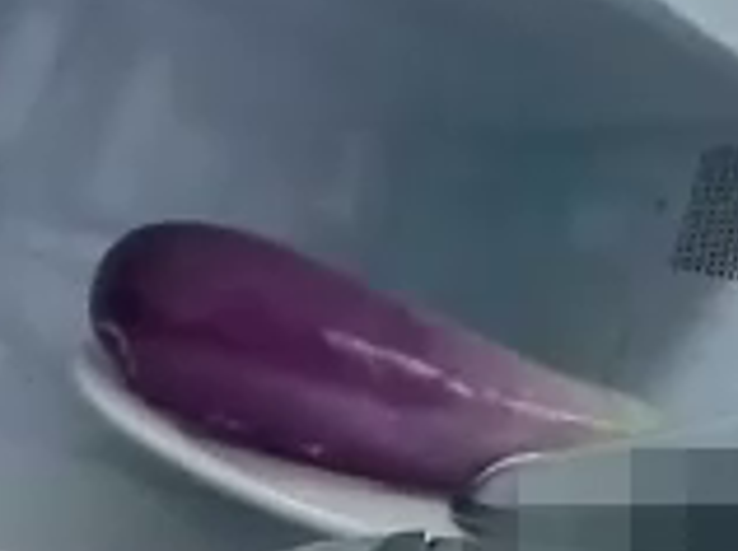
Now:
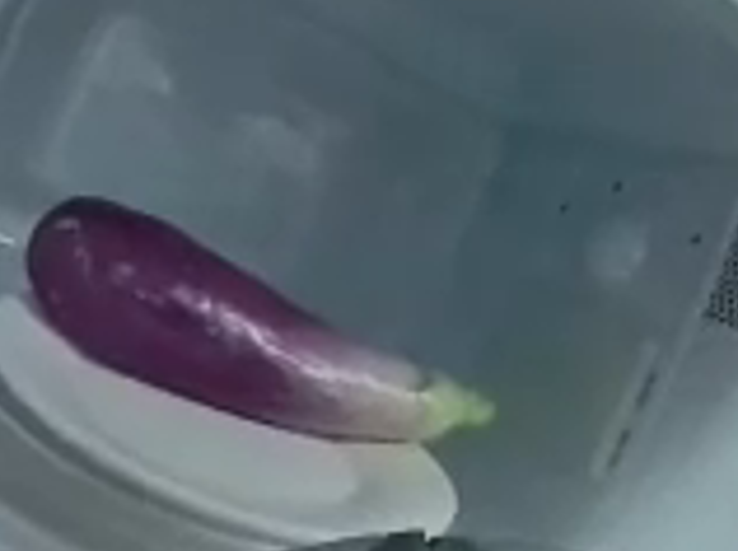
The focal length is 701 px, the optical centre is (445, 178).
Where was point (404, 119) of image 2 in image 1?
[408, 132]
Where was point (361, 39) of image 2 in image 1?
[365, 65]
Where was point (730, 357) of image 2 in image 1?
[691, 297]
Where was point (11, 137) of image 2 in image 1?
[70, 160]
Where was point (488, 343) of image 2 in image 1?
[487, 300]
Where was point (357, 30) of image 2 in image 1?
[360, 57]
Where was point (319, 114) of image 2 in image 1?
[334, 134]
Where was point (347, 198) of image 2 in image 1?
[364, 206]
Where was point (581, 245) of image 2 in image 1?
[566, 223]
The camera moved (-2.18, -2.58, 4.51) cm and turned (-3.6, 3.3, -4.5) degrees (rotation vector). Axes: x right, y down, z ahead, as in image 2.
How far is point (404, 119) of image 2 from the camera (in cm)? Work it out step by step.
Same point in image 1: (408, 132)
Lens distortion: small
With the camera's turn undone = (408, 132) rotated by (3.6, -3.3, 4.5) degrees = (373, 83)
Parallax in y = 83 − 119 = -36 px
Pixels from centre = 83 − 178 = -95 px
Depth = (focal length × move down − pixels from centre × move ahead) / parallax = (701 × (-2.58) − (-95) × 4.51) / (-36) = (-1808.58 − (-428.45)) / (-36) = -1380.13 / (-36) = 38.3 cm
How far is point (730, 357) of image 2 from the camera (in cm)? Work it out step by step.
Same point in image 1: (691, 297)
Lens distortion: too large to triangulate
Depth by eye ≈ 23.2 cm
